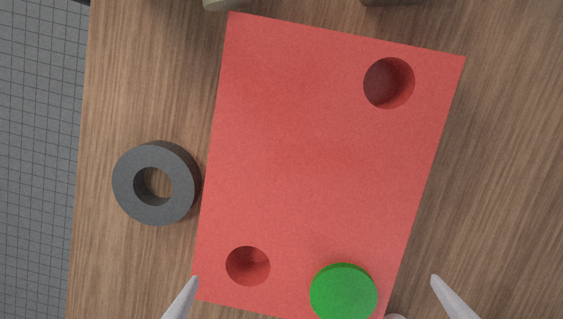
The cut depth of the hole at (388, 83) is 4 cm.
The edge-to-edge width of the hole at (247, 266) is 3 cm.
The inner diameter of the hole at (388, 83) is 3 cm.
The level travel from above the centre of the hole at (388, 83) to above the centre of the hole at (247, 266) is 16 cm.
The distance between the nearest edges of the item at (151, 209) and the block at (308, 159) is 1 cm.
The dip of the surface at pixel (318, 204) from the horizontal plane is 0 degrees.
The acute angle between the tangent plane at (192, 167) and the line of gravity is 1 degree.
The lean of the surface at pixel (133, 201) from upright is 90 degrees.
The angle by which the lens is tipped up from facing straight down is 15 degrees.
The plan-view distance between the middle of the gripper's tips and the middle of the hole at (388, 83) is 10 cm.
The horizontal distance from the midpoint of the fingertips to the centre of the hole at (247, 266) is 7 cm.
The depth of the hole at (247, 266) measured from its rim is 3 cm.
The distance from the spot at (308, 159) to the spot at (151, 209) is 13 cm.
